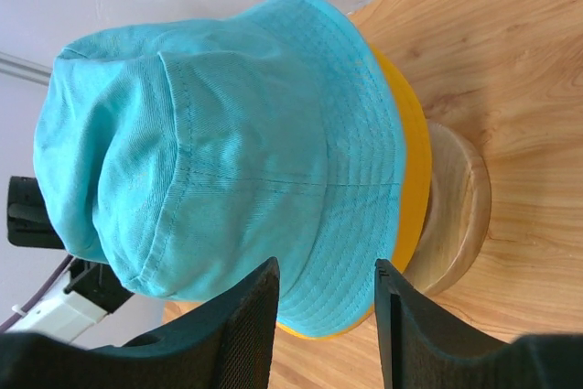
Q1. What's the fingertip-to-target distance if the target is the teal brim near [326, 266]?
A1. About 7.1 cm.

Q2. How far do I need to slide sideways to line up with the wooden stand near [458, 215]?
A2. 9.2 cm right.

